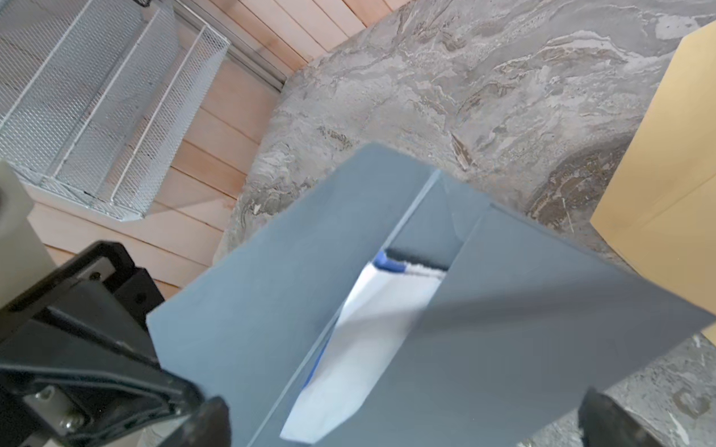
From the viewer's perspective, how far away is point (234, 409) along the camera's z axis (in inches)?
6.35

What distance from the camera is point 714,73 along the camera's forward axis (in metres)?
0.197

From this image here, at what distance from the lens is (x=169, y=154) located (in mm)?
695

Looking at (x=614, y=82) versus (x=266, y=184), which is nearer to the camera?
(x=614, y=82)

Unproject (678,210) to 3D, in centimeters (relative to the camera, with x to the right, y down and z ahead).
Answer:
(19.4, -0.7, 20.5)

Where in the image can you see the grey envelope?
[507, 378]

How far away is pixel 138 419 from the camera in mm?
180

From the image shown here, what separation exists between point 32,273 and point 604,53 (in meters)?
0.389

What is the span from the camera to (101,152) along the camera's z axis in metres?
0.641

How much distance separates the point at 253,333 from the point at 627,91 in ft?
0.969

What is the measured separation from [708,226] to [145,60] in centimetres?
77.8

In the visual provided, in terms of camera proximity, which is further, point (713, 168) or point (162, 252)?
point (162, 252)

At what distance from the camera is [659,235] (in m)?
0.209

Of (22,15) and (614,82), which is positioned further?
(22,15)

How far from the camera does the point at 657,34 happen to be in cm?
25.4

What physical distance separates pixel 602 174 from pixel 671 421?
14.7 cm

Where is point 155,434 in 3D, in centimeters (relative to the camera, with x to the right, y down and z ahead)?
(-28.9, 28.8, 62.4)

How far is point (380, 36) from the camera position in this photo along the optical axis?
60.5 centimetres
